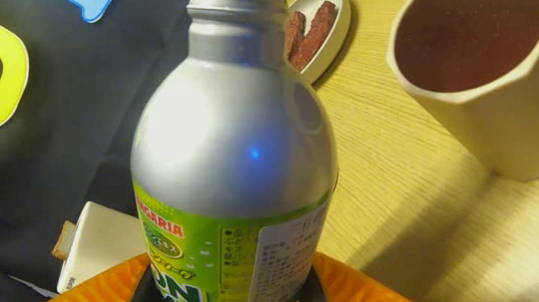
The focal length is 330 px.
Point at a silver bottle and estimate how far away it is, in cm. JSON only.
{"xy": [233, 140], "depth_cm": 7.7}
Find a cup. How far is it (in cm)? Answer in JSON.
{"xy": [485, 57], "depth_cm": 14.9}
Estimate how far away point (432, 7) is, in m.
0.141
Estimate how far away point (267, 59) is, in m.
0.083
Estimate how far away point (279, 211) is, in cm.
8.0
